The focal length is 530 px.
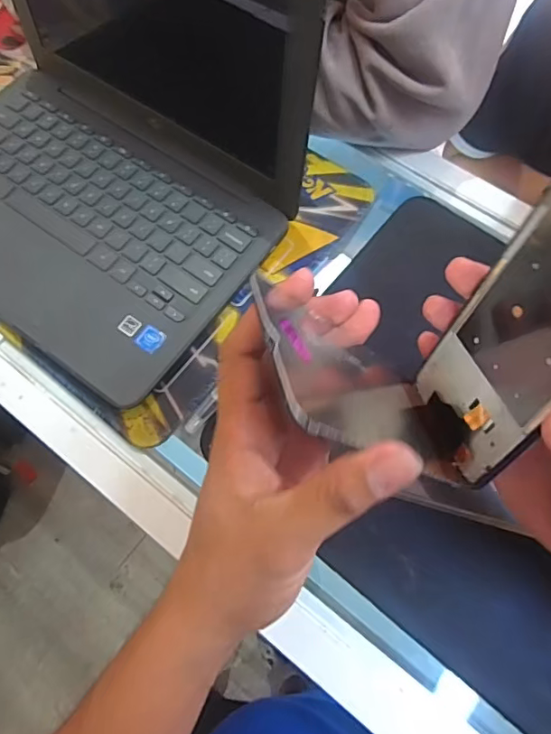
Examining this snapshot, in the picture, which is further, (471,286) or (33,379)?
(33,379)

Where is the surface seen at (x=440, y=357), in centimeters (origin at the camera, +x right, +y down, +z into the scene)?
(9.4, -0.6, 30.5)

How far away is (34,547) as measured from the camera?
128.9 centimetres

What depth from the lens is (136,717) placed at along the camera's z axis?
252 mm

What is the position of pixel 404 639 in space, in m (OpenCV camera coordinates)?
(0.080, 0.169, 0.342)

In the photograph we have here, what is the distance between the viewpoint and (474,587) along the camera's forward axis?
1.161ft

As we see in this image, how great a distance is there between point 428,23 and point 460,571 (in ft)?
1.23

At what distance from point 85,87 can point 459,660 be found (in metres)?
0.55

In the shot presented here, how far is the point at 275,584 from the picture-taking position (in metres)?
0.23

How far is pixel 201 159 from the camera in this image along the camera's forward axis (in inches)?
17.71

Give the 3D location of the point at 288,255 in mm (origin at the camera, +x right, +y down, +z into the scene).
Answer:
(11, -95, 437)

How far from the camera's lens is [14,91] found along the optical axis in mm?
478

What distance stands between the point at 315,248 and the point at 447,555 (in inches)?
9.94

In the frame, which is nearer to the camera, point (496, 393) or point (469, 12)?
point (496, 393)

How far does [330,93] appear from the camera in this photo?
0.42 metres

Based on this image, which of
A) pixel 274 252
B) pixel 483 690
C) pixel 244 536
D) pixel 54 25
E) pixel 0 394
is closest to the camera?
pixel 244 536

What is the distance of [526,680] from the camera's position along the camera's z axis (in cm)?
33.6

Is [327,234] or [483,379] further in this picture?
[327,234]

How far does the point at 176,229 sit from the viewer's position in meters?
0.43

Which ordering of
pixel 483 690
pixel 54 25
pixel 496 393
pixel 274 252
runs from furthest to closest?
pixel 54 25, pixel 274 252, pixel 483 690, pixel 496 393

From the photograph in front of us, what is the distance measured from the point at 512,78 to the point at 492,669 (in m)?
0.49

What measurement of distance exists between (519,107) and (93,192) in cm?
41.0

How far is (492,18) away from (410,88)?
0.08 metres
